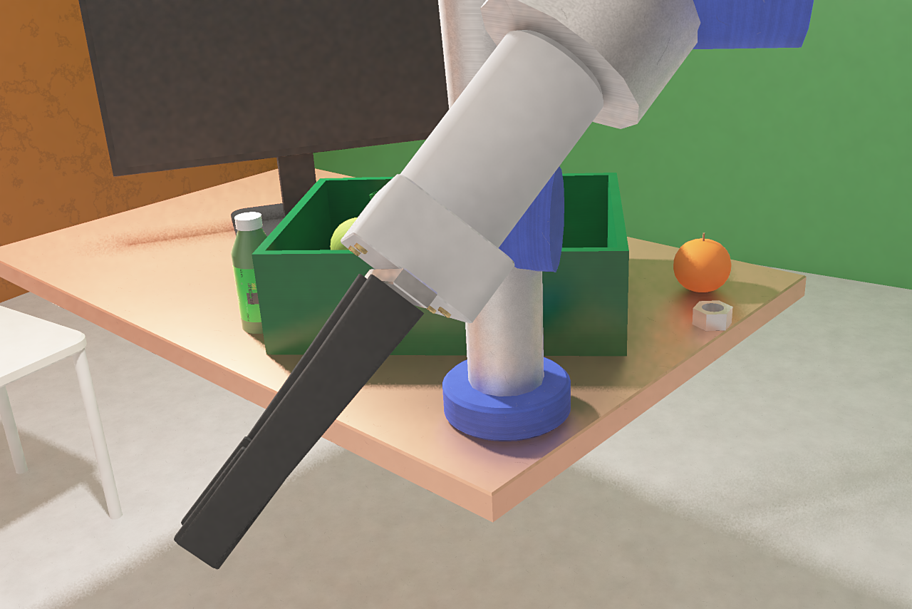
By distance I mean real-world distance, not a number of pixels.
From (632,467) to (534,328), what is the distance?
1507 mm

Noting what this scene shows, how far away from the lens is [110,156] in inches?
54.60

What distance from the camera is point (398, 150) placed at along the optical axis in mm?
4216

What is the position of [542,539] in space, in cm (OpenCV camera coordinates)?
(18.7, 50.7, 203.8)

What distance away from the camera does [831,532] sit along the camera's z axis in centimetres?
201.0

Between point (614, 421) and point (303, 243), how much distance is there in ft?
1.529

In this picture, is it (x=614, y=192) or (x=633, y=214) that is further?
(x=633, y=214)

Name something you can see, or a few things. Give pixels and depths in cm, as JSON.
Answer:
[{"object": "nut", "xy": [712, 315], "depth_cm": 105.1}]

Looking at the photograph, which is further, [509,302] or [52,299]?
[52,299]

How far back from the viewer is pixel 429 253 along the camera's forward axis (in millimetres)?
299

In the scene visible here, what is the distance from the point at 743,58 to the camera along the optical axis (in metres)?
3.216

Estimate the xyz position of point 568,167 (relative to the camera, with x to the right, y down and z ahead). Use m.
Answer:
(0.449, -0.543, 3.753)

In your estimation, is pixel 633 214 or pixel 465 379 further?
pixel 633 214

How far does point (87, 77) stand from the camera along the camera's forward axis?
142.22 inches

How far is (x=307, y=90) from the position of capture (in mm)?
1434

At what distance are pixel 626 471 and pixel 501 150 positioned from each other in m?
2.026

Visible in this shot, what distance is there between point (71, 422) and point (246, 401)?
0.480m

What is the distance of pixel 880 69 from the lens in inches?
117.59
